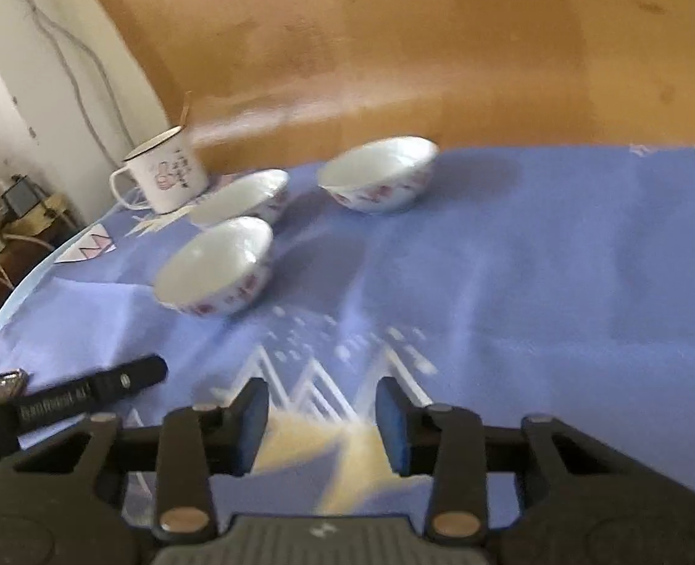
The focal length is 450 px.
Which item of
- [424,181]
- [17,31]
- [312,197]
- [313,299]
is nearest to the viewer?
[313,299]

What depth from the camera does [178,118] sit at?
0.642 m

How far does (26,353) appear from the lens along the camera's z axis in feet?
1.251

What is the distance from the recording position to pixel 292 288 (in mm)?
304

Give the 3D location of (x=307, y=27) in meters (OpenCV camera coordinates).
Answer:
(-0.042, -0.284, 0.456)

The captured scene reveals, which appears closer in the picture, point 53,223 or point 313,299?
point 313,299

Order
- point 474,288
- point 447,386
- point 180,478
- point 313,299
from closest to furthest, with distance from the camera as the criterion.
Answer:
point 180,478 < point 447,386 < point 474,288 < point 313,299

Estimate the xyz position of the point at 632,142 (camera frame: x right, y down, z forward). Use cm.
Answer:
(25.9, -12.4, 34.2)

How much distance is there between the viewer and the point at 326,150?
0.515 meters

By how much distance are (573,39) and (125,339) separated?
0.465m

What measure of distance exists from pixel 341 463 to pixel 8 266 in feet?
2.298

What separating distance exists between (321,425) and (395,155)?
0.775 ft

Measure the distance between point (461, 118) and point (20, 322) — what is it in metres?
0.539

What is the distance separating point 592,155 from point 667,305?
0.590 feet

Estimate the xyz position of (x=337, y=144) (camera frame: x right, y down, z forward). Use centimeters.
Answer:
(-1.1, -15.7, 50.8)

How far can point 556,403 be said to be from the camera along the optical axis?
0.178 m

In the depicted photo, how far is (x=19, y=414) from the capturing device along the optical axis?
149 mm

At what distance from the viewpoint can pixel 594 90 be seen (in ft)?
1.169

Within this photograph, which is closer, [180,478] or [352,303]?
[180,478]

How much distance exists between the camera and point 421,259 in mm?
288

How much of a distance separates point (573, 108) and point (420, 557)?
426 mm

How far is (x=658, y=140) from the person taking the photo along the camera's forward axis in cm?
32.9

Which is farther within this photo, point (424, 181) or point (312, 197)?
point (312, 197)
